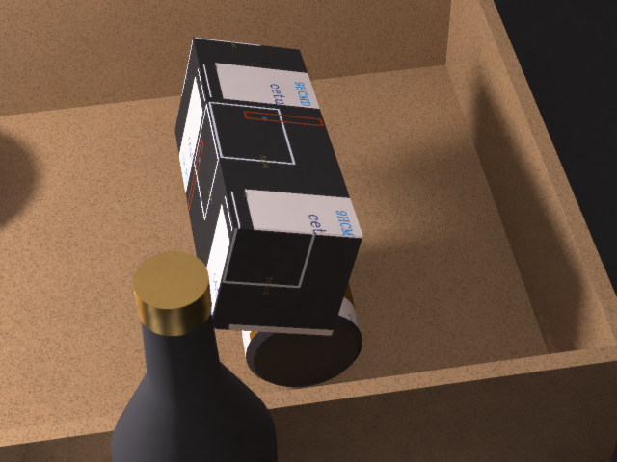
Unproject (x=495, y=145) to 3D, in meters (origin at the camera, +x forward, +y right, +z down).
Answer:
(0.927, 0.133, -0.061)

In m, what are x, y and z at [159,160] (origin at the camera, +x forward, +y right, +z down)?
(0.983, -0.113, -0.054)

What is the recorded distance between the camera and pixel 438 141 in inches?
39.08

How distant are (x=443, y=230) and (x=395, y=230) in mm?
35

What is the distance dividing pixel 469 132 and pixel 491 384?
0.336 meters

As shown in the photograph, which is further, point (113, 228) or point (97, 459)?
point (113, 228)

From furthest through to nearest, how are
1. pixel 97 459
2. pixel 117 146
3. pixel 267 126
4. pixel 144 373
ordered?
pixel 117 146 > pixel 144 373 > pixel 267 126 > pixel 97 459

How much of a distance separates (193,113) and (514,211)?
0.772ft

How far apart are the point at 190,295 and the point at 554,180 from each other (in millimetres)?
358

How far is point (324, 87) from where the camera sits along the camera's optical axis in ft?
3.402

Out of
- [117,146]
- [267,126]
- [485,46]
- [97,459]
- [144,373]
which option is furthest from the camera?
[117,146]

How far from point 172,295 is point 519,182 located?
42.1cm

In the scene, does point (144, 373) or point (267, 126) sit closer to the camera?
point (267, 126)

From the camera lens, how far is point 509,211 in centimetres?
91.0

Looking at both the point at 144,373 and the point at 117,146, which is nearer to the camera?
the point at 144,373

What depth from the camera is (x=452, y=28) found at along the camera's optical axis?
1013 millimetres

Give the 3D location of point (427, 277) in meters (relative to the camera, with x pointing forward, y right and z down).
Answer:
(0.901, 0.083, 0.032)

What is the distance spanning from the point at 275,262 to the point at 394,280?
21.0 centimetres

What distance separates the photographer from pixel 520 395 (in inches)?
28.21

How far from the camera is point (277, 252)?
2.303 ft

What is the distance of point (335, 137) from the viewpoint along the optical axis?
3.273 ft

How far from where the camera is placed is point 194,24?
98.3cm

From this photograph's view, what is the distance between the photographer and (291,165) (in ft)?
2.454
